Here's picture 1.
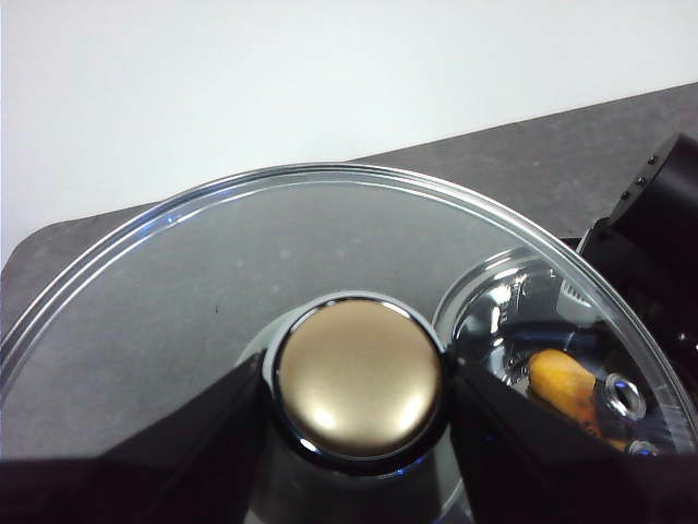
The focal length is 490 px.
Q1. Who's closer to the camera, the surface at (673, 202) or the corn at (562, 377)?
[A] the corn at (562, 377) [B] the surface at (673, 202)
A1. A

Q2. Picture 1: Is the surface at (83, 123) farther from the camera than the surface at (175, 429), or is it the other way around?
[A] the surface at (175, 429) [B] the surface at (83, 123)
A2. B

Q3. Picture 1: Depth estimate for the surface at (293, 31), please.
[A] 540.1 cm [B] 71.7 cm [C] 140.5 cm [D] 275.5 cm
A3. B

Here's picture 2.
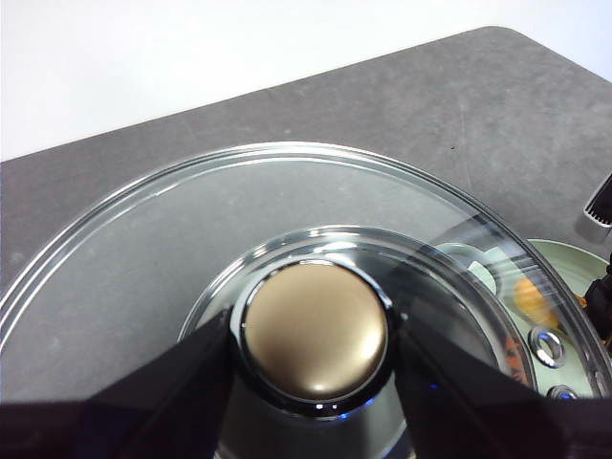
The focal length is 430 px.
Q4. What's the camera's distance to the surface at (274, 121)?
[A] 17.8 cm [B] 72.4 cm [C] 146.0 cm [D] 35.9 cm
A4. B

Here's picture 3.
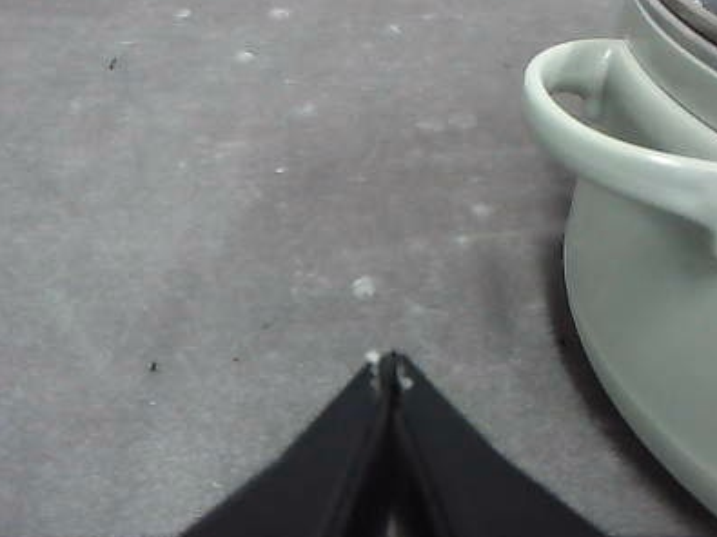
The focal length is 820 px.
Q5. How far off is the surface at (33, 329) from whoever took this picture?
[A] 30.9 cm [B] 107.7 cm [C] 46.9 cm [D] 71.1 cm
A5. A

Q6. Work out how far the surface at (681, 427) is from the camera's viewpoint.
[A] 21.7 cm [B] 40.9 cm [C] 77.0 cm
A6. A

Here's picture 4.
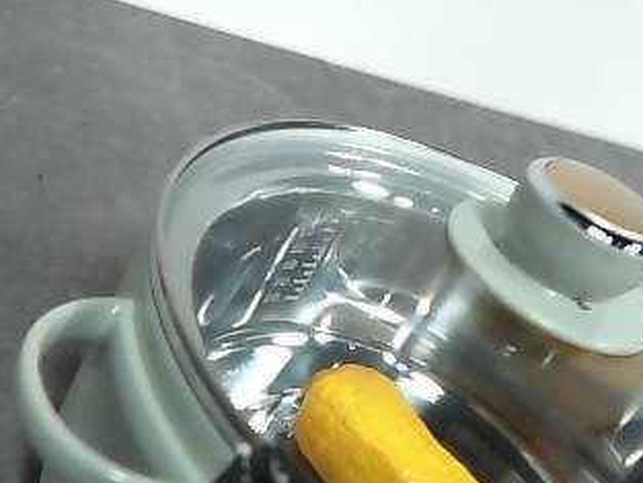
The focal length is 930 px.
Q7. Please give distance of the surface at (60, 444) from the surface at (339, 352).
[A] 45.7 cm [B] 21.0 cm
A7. B

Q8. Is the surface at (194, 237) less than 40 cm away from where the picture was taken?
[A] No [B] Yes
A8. B

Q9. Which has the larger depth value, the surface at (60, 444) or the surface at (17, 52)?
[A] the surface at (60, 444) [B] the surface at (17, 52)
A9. B

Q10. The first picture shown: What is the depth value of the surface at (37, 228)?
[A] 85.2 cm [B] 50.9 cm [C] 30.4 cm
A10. A

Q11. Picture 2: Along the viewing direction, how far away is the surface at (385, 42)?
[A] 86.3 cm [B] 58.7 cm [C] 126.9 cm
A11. A

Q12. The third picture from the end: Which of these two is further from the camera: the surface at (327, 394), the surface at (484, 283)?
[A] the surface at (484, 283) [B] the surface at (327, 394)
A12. A

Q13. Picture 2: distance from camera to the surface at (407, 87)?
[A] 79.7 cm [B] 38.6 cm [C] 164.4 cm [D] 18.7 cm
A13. A

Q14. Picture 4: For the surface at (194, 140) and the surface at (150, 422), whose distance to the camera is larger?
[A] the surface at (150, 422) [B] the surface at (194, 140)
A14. B

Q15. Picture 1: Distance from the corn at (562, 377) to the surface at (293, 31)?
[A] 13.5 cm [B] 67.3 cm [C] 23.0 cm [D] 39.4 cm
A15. B

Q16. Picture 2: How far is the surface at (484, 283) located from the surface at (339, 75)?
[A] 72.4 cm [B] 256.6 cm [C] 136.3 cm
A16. A

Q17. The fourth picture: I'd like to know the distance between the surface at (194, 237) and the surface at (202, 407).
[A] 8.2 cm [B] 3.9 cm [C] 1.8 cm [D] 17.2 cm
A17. A

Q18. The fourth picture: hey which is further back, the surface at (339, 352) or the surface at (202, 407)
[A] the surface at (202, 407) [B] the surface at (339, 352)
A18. B

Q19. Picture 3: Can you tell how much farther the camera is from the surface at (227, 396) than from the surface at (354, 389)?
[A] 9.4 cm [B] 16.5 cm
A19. B

